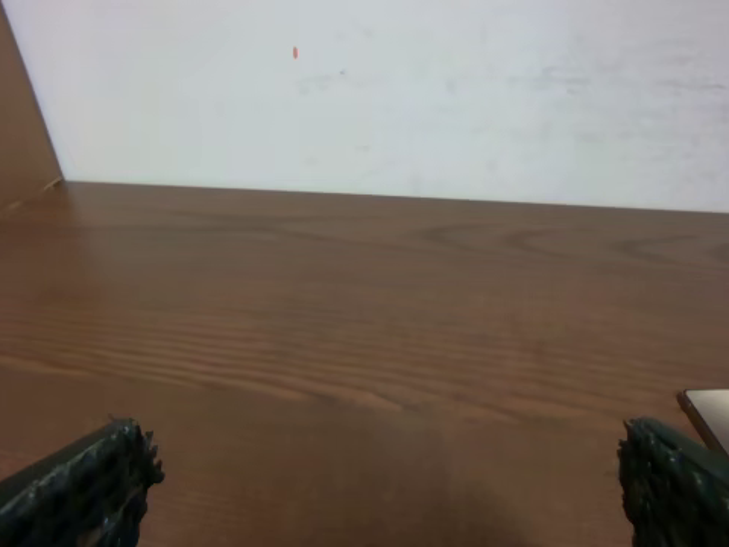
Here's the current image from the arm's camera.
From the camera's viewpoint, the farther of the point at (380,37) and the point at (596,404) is the point at (380,37).
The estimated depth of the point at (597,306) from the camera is 405 millimetres.
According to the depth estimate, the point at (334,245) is 510 millimetres from the camera.
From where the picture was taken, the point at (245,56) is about 572 millimetres away.
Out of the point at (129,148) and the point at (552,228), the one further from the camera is the point at (129,148).
